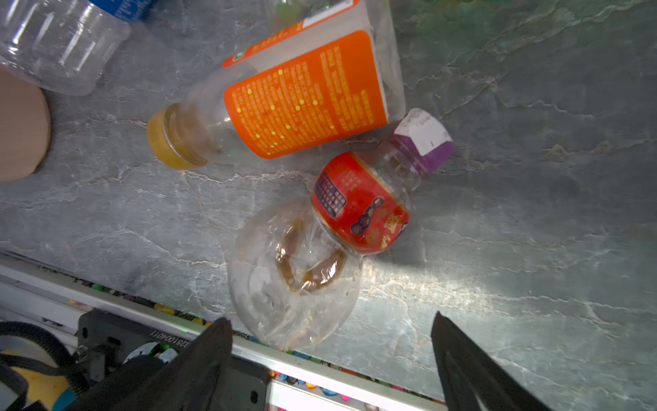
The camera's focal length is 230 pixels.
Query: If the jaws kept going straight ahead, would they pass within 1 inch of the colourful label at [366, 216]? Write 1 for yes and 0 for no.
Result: 0
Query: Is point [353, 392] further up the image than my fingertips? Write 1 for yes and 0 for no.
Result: 0
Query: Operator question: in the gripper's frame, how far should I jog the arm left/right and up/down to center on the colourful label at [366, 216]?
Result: right 0.017 m, up 0.032 m
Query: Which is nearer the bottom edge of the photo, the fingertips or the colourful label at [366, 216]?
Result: the fingertips
